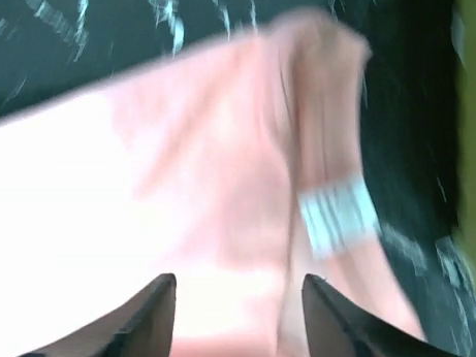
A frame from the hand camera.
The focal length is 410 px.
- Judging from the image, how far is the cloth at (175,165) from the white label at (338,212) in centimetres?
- about 8.4 cm
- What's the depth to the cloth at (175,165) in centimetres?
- about 20.1 cm
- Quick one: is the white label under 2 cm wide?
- no
